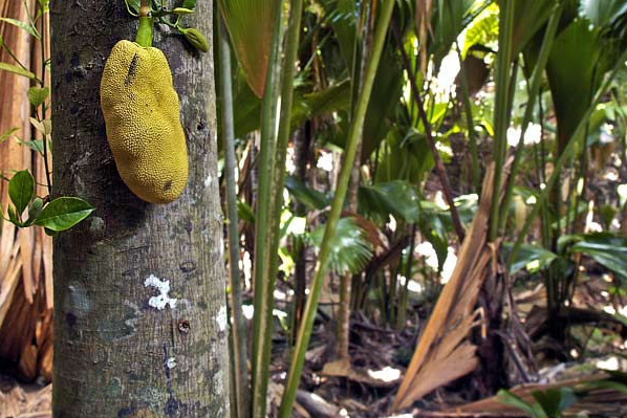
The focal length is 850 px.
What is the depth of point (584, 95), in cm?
454.5
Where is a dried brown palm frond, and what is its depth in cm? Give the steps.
Pixel: (454, 312)
Edge pixels: (404, 407), (506, 166)
Size in the image = √((506 - 404)² + (407 - 166)²) = 262 px
Physical size ≈ 111.6 cm
Depth = focal length · physical size / size in the image = 850 · 111.6 / 262 = 362.1 cm
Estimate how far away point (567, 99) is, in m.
4.585
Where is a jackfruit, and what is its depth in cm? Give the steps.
Pixel: (145, 122)
Edge pixels: (126, 40), (161, 201)
Size in the image = √((161 - 126)² + (201 - 40)²) = 165 px
Physical size ≈ 24.3 cm
Depth = focal length · physical size / size in the image = 850 · 24.3 / 165 = 125.2 cm
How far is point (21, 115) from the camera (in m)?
2.778
